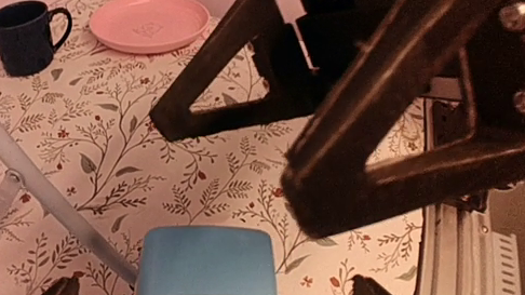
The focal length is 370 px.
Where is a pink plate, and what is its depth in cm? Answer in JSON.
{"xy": [151, 22], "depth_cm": 61.5}
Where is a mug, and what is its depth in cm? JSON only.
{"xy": [19, 26], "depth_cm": 43.0}
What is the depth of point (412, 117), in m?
0.469
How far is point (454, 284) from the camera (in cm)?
27.6
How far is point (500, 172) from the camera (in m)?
0.066
